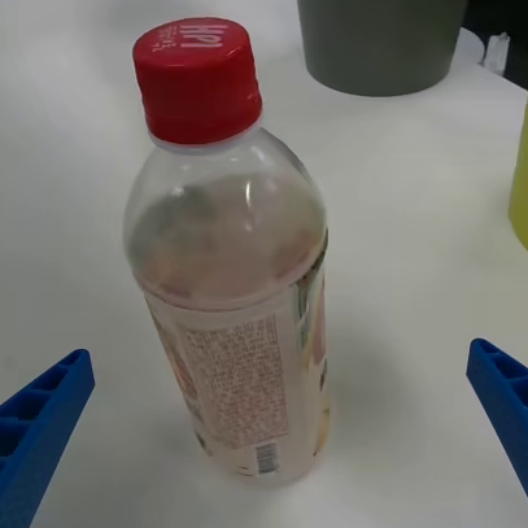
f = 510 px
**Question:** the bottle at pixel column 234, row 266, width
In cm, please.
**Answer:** 6

